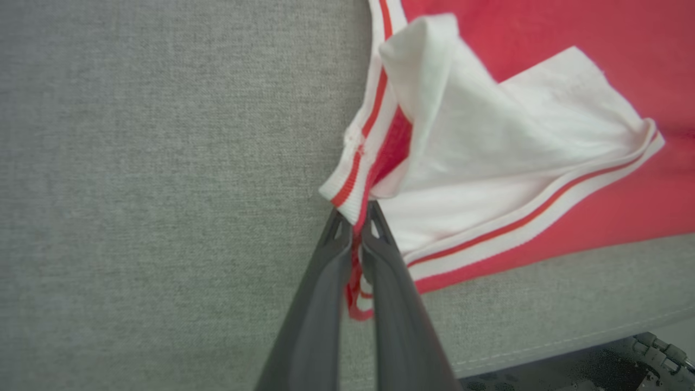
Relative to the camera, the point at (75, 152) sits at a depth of 11 centimetres.
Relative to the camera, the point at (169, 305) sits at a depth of 11 centimetres.
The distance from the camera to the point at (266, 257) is 11 centimetres.
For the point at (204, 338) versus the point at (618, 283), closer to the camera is the point at (204, 338).
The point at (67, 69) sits 11 centimetres from the camera.
